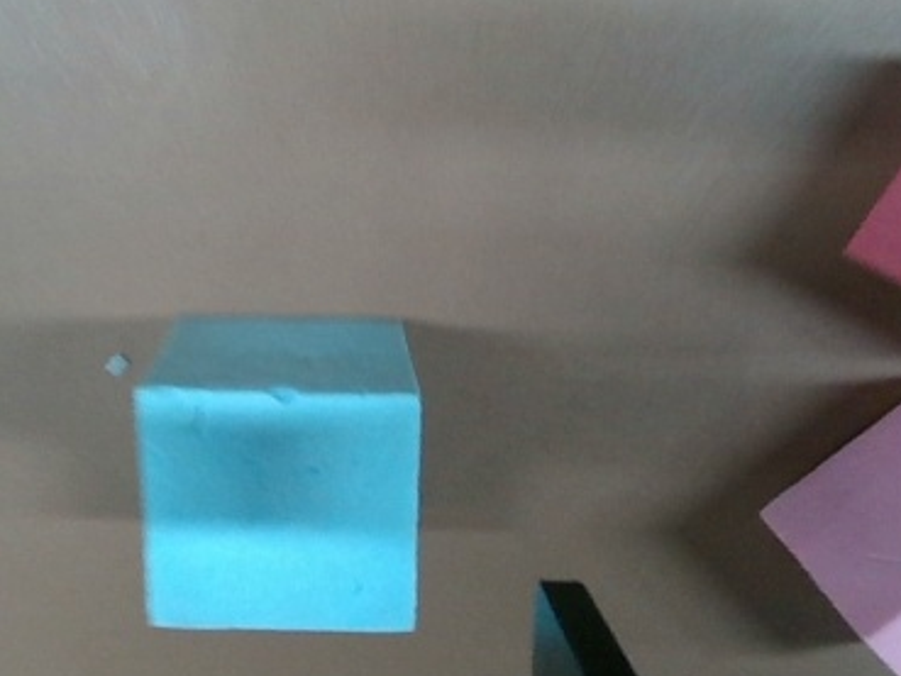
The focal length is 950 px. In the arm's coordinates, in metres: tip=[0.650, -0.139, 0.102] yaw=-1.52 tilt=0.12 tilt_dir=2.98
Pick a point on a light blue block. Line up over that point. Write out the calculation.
Light blue block: at (274, 423)
Where the gripper would land: (276, 503)
Gap right in the picture ≈ 0.001 m
Gap up in the picture ≈ 0.019 m
Picture right, in the arm's axes = (cos(yaw), sin(yaw)) = (cos(-1.52), sin(-1.52)) = (0.051, -0.999)
Picture up, in the arm's axes = (-sin(yaw), cos(yaw)) = (0.999, 0.051)
Move = gap right · picture right + gap up · picture up = 0.001 · (0.051, -0.999) + 0.019 · (0.999, 0.051) = (0.019, 0.000) m
Target = tip + move = (0.650, -0.139) + (0.019, 0.000) = (0.669, -0.139) m
Length of the move = √(0.019² + 0.000²) = 0.019 m
Lined up before moving (within 0.02 m)? 0.019 < 0.02, so yes
